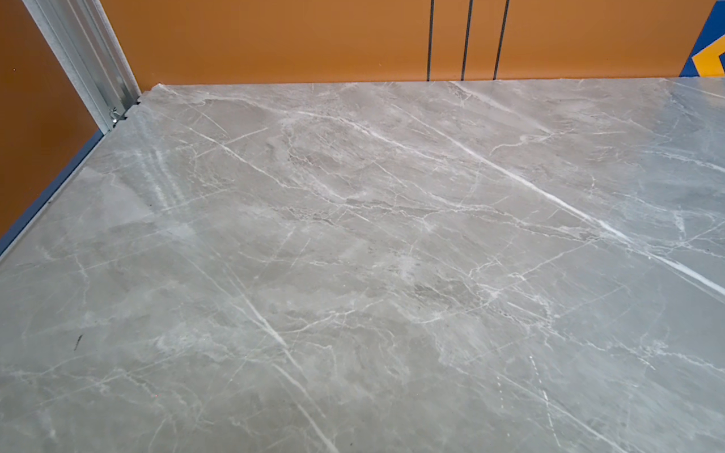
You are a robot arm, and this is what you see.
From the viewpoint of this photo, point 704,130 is 0.304 m away.
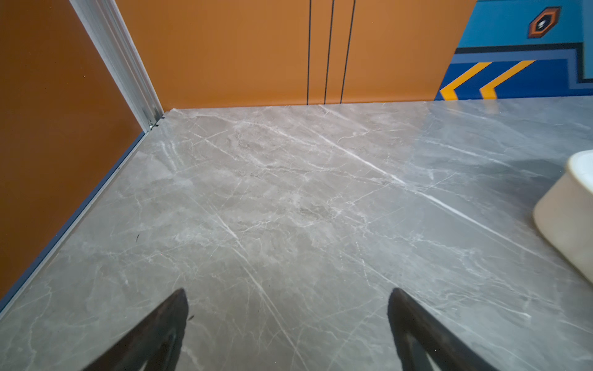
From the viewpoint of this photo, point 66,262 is 0.207 m away.
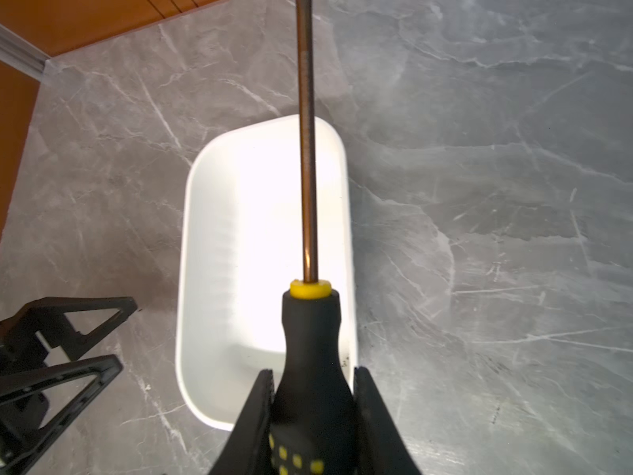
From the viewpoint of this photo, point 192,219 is 0.266 m away.
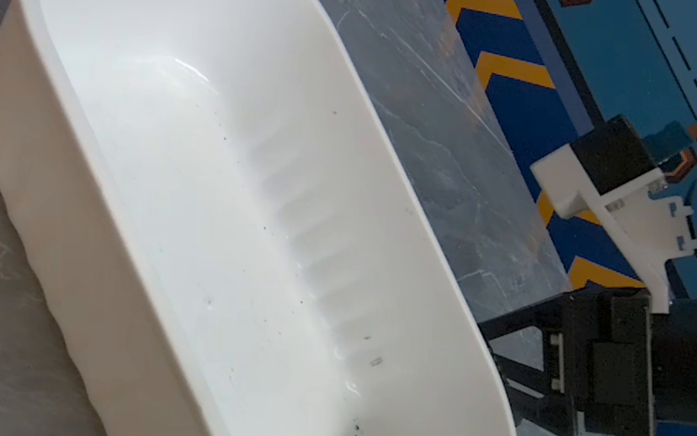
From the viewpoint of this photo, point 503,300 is 0.512 m away.
